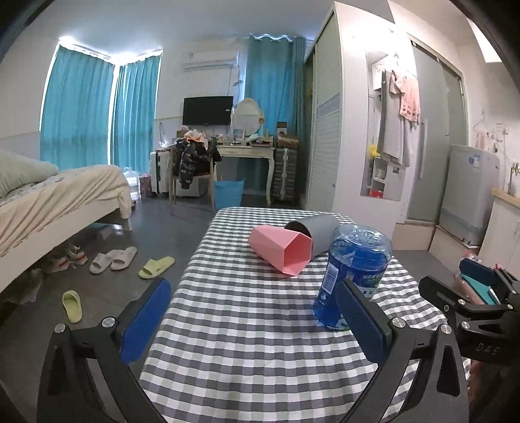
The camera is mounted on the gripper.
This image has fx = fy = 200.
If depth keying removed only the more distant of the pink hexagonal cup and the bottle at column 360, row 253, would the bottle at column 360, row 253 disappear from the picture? no
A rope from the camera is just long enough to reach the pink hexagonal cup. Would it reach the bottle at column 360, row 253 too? yes
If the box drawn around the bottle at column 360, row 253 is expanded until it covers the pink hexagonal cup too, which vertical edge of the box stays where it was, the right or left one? right
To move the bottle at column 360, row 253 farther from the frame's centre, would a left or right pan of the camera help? left
